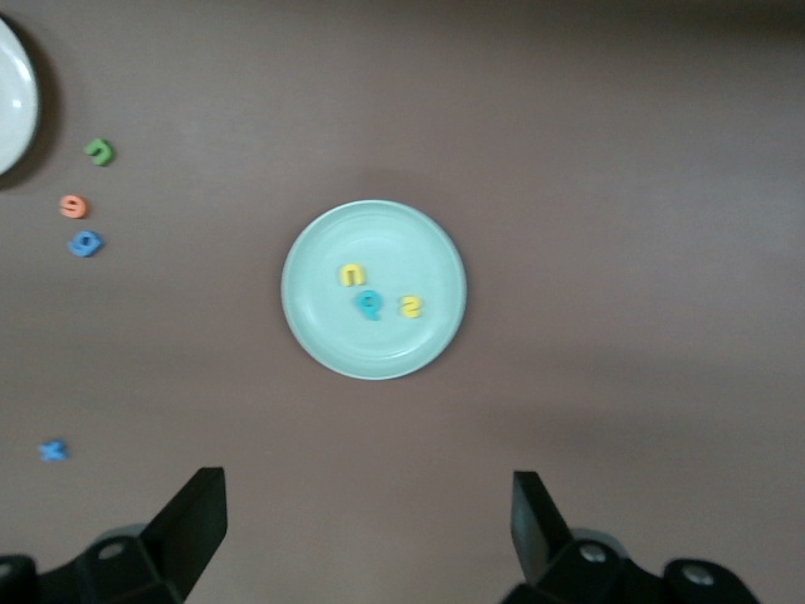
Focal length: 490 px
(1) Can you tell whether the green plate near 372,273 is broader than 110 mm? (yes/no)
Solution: yes
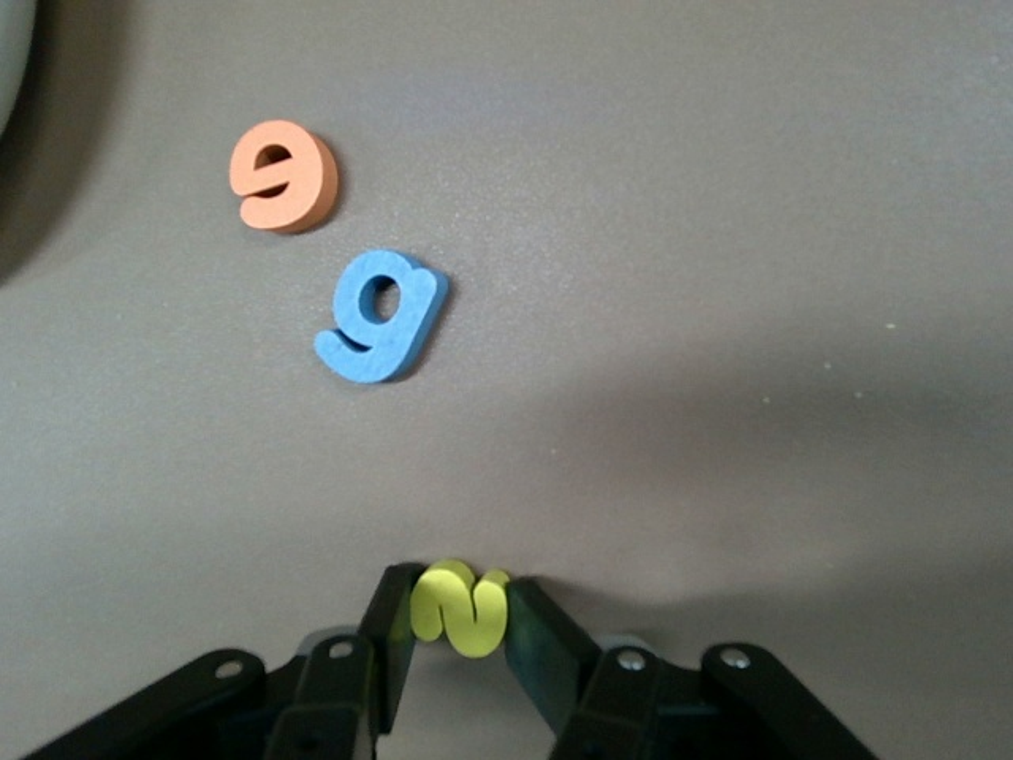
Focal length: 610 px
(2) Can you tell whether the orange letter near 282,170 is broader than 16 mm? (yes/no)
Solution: yes
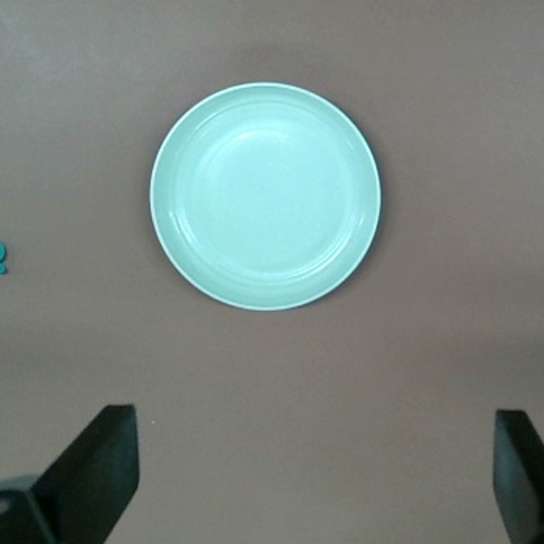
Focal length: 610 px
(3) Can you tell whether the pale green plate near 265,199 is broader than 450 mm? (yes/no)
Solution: no
